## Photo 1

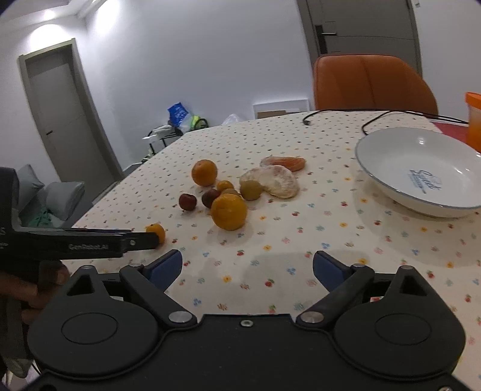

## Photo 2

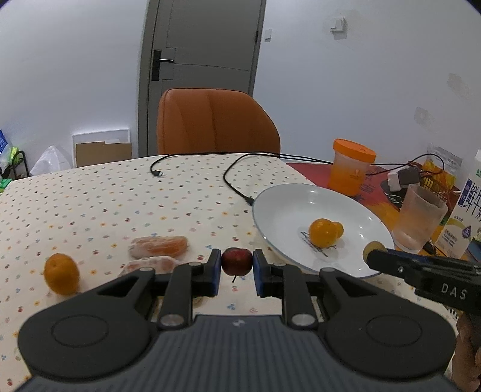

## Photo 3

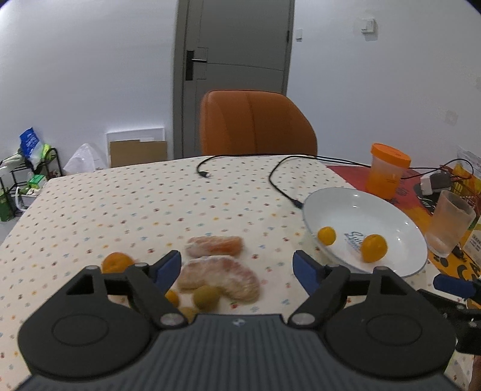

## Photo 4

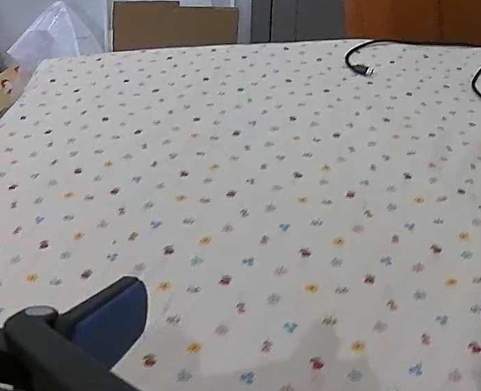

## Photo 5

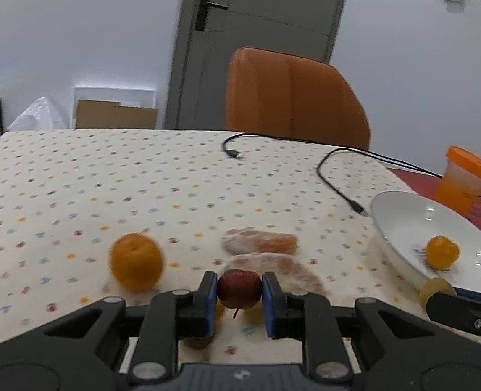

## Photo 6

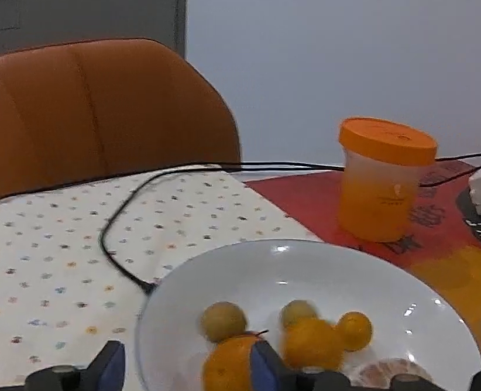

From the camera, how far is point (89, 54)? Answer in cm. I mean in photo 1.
around 181.6 cm
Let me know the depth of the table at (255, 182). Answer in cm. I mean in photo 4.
around 39.8 cm
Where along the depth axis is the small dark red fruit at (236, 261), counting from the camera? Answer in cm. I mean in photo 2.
around 13.6 cm
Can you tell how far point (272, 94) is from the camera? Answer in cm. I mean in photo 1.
around 166.2 cm
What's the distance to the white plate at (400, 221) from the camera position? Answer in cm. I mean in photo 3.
around 30.6 cm
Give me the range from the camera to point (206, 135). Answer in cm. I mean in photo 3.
around 55.5 cm
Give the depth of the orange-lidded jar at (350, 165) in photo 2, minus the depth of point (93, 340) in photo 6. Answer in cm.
16.6 cm
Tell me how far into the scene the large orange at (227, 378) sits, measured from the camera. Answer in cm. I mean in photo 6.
around 20.7 cm
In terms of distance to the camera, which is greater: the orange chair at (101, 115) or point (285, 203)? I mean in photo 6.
the orange chair at (101, 115)
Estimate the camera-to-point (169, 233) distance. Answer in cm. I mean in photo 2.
around 27.7 cm
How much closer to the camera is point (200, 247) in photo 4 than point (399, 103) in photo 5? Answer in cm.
83.5 cm
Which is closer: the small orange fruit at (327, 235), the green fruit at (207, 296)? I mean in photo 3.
the green fruit
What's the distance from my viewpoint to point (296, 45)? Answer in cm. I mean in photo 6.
around 117.1 cm
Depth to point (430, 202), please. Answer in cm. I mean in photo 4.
around 37.1 cm
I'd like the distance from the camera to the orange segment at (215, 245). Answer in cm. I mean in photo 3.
around 25.5 cm
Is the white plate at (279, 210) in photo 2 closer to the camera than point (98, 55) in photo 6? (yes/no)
yes
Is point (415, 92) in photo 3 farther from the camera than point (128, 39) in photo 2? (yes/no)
no
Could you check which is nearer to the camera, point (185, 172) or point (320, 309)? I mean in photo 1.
point (320, 309)
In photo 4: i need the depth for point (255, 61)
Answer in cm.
around 58.9 cm
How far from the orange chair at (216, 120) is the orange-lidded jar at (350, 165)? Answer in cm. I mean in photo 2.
around 45.7 cm
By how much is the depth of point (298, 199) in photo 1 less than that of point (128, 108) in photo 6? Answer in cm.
42.4 cm
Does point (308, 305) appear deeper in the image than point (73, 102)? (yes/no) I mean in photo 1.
no
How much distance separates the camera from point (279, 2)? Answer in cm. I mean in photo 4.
around 174.3 cm
